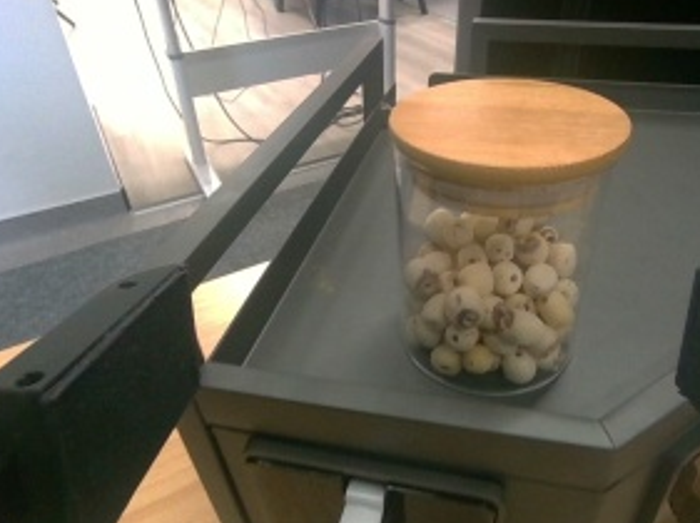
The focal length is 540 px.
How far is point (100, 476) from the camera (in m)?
0.067
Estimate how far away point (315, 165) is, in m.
1.884
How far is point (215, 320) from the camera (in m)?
0.392
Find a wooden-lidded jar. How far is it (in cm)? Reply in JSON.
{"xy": [509, 145], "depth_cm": 13.8}
